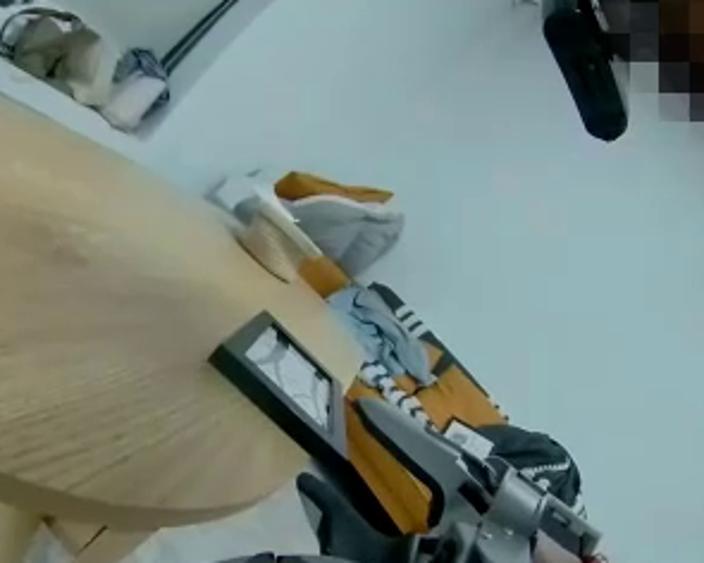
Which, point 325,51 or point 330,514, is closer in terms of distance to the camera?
point 330,514

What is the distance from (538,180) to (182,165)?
65.56 inches

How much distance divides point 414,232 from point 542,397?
39.33 inches

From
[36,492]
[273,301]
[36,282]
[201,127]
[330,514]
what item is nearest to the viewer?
[36,492]

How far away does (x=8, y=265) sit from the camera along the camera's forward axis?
0.122 metres

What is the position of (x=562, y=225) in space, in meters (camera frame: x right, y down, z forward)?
(1.005, -0.302, 1.733)

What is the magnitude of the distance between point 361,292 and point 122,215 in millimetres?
1225

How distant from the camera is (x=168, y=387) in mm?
156

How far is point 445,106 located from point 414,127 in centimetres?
22.2

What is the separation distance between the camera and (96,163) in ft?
1.184

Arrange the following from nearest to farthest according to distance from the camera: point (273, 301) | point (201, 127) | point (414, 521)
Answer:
point (273, 301) < point (414, 521) < point (201, 127)

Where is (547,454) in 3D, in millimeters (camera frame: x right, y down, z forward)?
(721, 563, 1145)

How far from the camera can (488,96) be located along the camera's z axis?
204.4 centimetres

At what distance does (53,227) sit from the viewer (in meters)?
0.179

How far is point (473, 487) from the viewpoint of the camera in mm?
210

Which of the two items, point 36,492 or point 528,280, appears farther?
point 528,280

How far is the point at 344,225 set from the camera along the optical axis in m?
1.373

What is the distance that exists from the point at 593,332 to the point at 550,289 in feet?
0.889

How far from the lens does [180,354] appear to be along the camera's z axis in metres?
0.189

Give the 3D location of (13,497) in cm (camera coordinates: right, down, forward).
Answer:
(-10.1, 6.0, 6.4)

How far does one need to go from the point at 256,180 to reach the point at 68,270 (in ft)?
5.230

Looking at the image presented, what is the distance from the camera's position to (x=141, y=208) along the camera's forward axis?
351 millimetres

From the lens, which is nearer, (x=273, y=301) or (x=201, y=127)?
(x=273, y=301)
